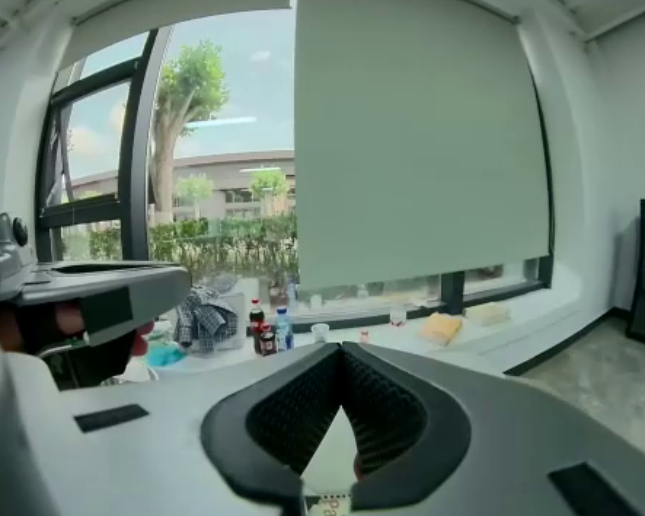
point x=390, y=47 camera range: 775 millimeters.
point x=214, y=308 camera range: 843 millimeters.
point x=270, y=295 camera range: 1099 millimeters.
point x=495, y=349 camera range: 822 millimeters.
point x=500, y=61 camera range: 815 millimeters.
